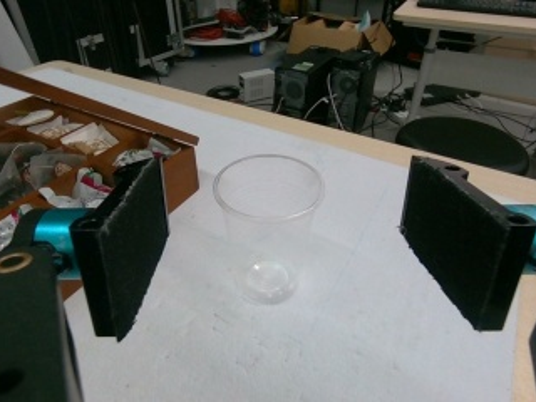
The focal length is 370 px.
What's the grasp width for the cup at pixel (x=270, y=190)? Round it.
~0.06 m
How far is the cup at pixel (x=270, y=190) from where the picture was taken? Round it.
~0.27 m
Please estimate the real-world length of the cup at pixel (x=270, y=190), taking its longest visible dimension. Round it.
~0.10 m
